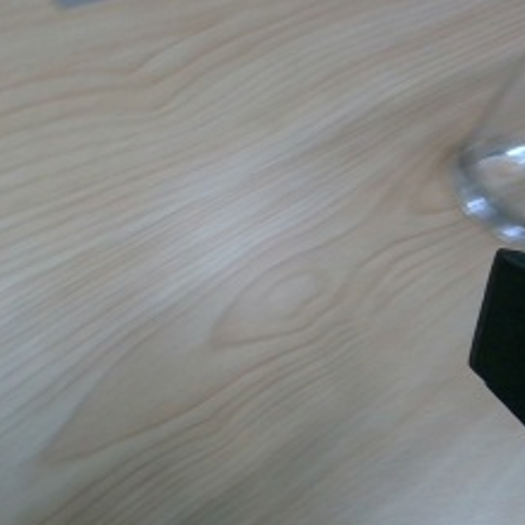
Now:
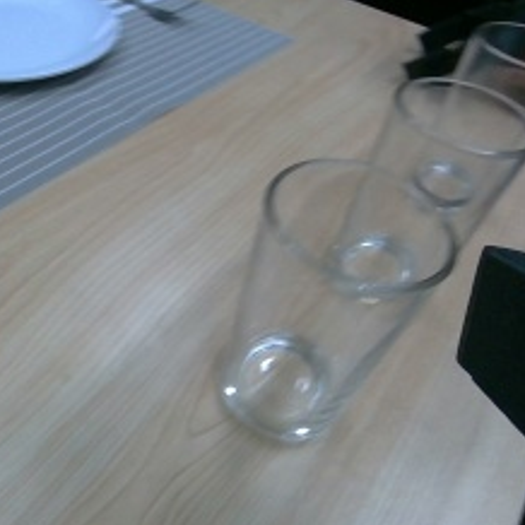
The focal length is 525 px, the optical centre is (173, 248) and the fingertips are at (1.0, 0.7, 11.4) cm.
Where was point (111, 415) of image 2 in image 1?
[326, 171]
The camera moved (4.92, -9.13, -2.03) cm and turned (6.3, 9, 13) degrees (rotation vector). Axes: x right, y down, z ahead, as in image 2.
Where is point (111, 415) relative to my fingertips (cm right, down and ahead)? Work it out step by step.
Same point in image 1: (326, 171)
Lens distortion: small
Corrected for the turn = (326, 171) rotated by (-6.3, -9, -13) degrees = (225, 208)
Parallax in y = 208 − 415 = -207 px
Pixels from centre = 208 − 248 = -40 px
Depth = (focal length × move down − pixels from centre × move ahead) / parallax = (525 × (-9.13) − (-40) × (-2.03)) / (-207) = (-4793.25 − 81.2) / (-207) = -4874.45 / (-207) = 23.5 cm
Right of the camera = (x − centre x) × depth / focal length = (111 − 173) × 23.5 / 525 = -2.8 cm
Down from the camera = (y − centre y) × depth / focal length = (415 − 248) × 23.5 / 525 = 7.5 cm
From the fingertips = (right, down, depth) − fingertips = (-2.8, 7.5, 23.5) − (1.0, 0.7, 11.4) = (-3.8, 6.8, 12.1) cm
Between the fingers? no
